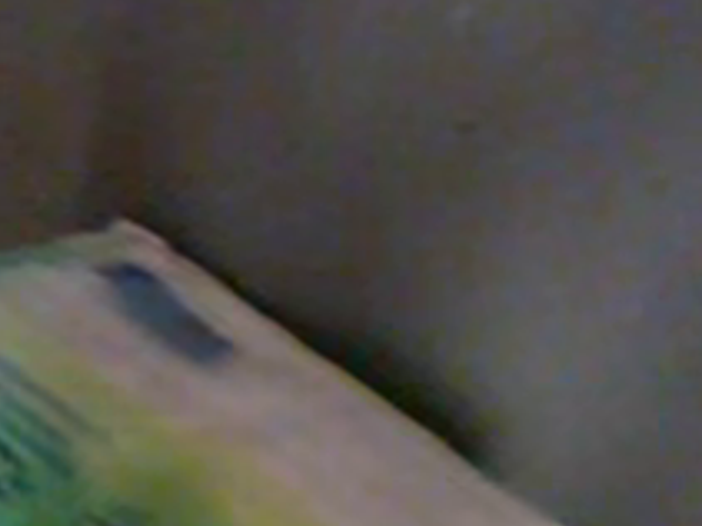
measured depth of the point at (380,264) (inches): 3.6
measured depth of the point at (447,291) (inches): 3.5
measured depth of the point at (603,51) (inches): 3.2
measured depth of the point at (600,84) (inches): 3.3
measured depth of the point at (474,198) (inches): 3.4
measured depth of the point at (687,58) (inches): 3.2
